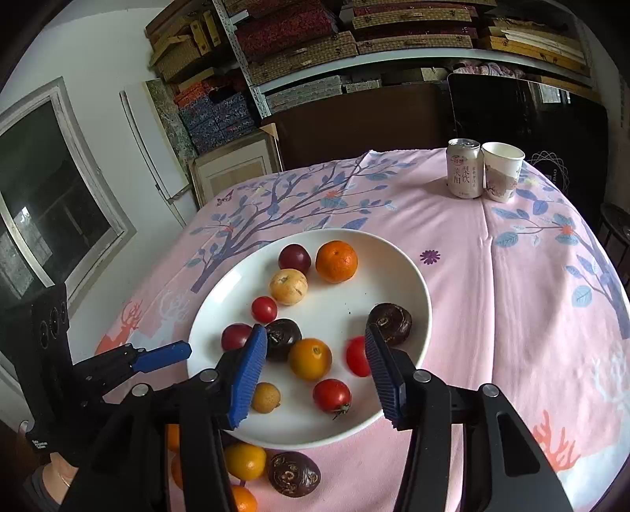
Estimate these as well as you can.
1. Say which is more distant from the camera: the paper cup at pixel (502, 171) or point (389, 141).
point (389, 141)
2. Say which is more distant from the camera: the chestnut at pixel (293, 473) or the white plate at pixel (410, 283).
the white plate
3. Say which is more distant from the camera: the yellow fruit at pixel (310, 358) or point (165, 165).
point (165, 165)
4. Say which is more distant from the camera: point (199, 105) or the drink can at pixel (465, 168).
point (199, 105)
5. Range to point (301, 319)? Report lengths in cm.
around 26.1 cm
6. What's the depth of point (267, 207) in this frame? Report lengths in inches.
around 20.0 in
